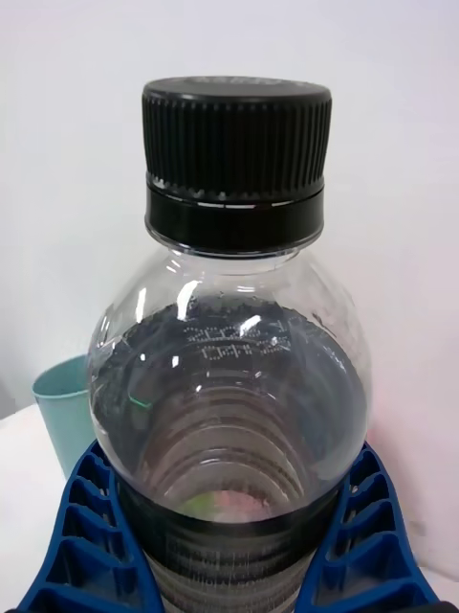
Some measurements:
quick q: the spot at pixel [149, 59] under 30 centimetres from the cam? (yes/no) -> No
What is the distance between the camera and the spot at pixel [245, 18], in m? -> Looks like 0.360 metres.
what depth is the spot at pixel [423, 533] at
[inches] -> About 16.4 inches from the camera.
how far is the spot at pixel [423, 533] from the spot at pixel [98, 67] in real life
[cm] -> They're about 69.8 centimetres apart.
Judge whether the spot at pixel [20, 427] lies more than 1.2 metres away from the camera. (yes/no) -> No
